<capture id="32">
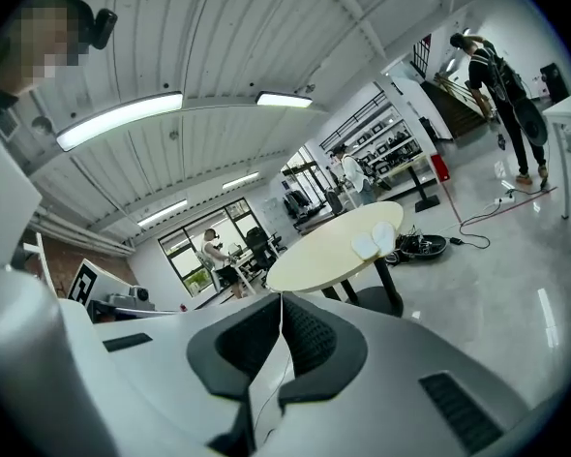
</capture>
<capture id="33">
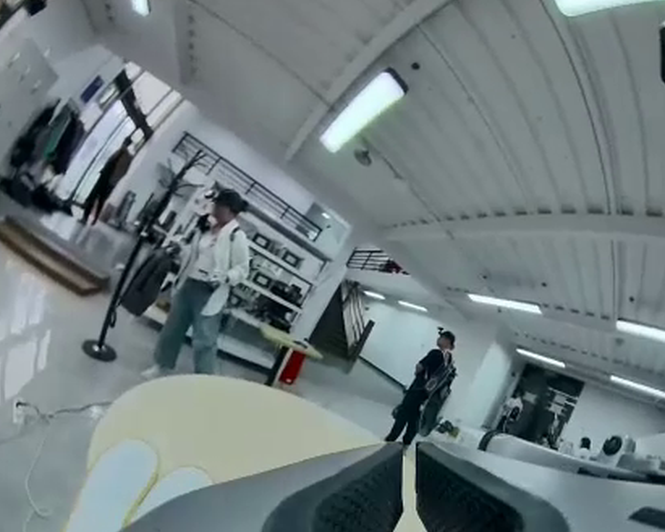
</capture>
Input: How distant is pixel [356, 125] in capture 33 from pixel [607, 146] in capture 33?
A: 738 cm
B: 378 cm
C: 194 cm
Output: C
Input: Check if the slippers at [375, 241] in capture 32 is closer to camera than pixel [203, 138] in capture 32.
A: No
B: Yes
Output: B
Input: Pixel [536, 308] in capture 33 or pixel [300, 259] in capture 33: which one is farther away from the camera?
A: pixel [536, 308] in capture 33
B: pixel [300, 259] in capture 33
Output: B
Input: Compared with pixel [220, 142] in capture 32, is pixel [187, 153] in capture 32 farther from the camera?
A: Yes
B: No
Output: B
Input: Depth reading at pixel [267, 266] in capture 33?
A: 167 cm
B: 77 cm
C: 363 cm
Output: C
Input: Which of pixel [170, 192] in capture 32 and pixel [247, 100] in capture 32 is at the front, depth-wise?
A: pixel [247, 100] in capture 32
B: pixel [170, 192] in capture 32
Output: A
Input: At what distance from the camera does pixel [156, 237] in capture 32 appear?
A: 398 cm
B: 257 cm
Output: A
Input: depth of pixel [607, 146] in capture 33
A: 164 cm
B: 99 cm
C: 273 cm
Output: B
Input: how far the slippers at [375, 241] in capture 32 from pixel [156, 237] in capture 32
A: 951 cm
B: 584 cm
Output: B
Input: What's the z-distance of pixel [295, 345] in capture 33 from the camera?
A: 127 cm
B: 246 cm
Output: B
